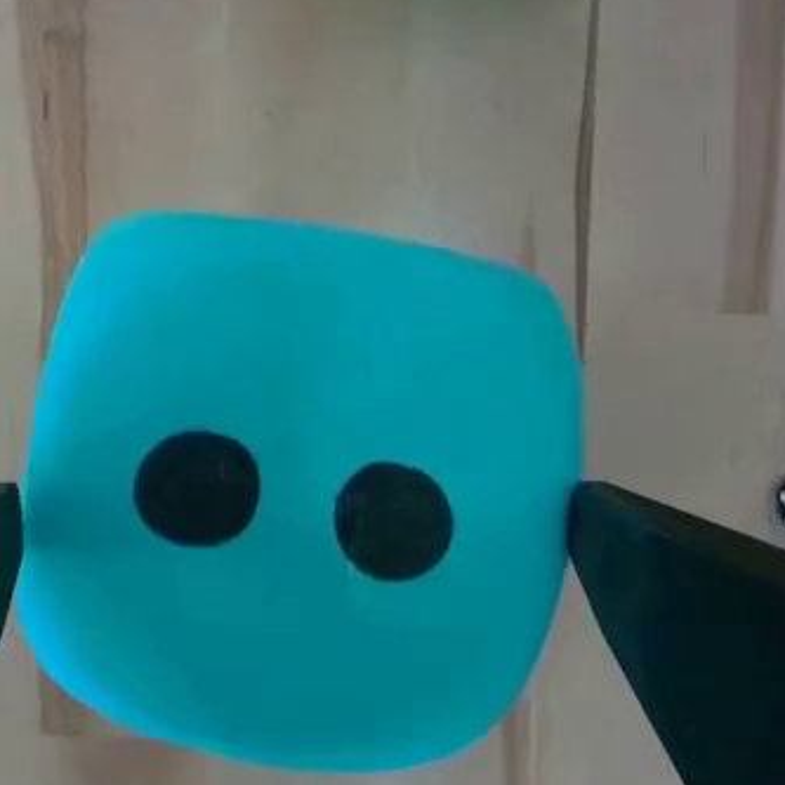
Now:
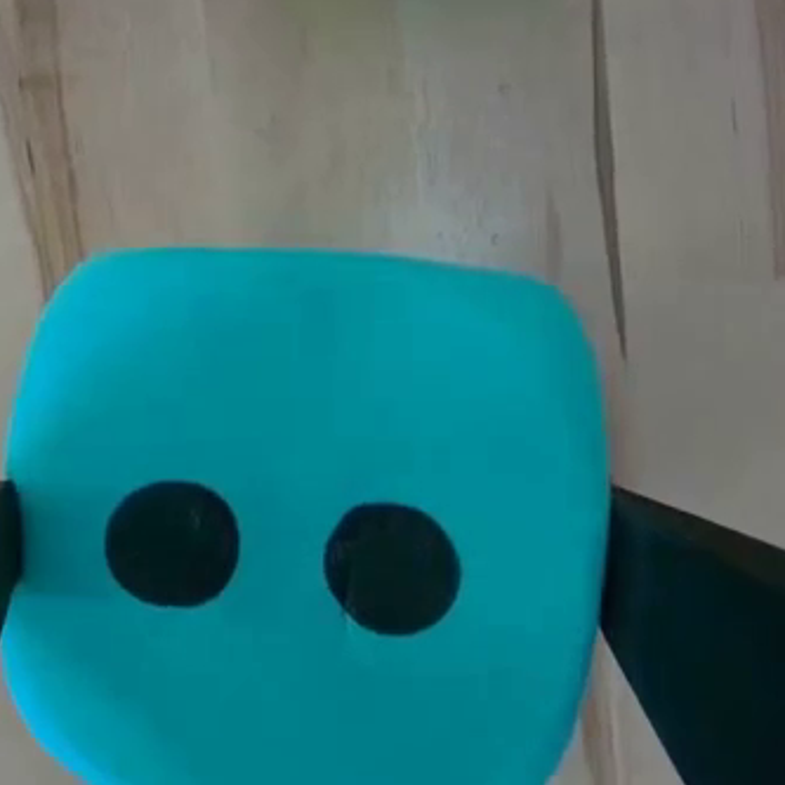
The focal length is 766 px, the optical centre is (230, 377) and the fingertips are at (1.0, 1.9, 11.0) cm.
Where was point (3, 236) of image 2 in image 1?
[10, 178]
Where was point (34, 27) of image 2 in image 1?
out of view
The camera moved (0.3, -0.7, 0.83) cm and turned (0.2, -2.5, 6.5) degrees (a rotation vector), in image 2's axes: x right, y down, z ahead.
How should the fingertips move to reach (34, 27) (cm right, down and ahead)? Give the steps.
Match in image 1: out of view, so can't triangulate
Depth ≈ 16.5 cm
Right of the camera = (x − centre x) × depth ÷ focal length = (34 − 230) × 16.5 ÷ 766 = -4.2 cm
Down from the camera = (y − centre y) × depth ÷ focal length = (27 − 377) × 16.5 ÷ 766 = -7.5 cm
From the fingertips = (right, down, depth) − fingertips = (-4.2, -7.5, 16.5) − (1.0, 1.9, 11.0) = (-5.2, -9.4, 5.5) cm
Is that point where the fingertips would close? no
